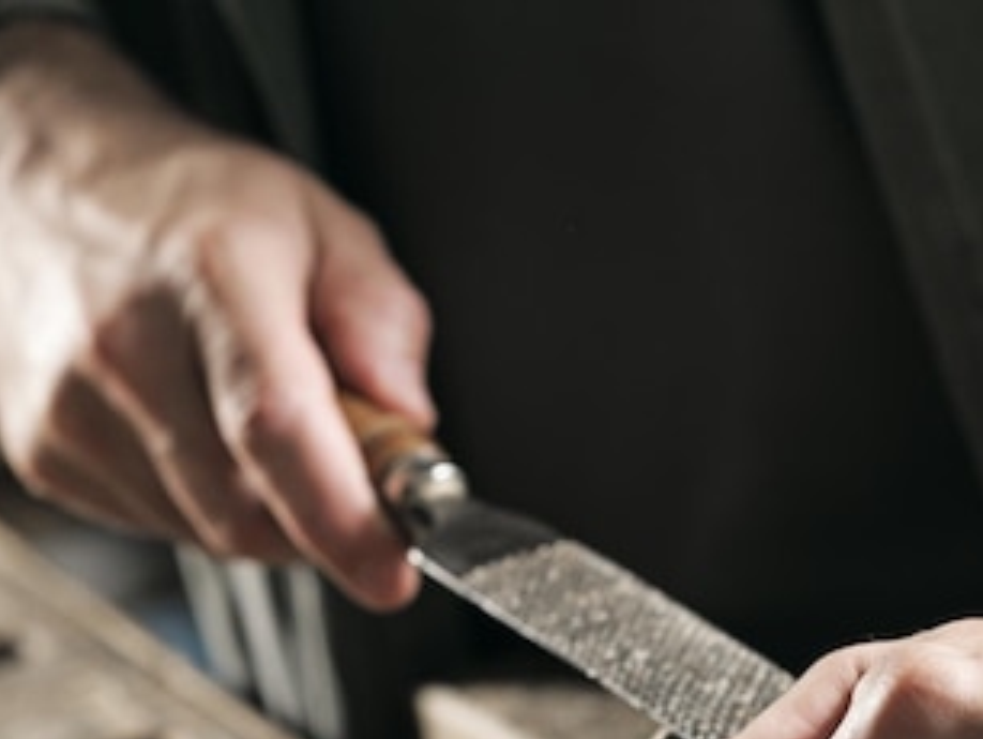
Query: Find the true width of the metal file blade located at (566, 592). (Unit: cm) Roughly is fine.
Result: 2 cm
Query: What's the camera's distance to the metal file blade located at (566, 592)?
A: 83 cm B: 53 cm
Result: A: 83 cm
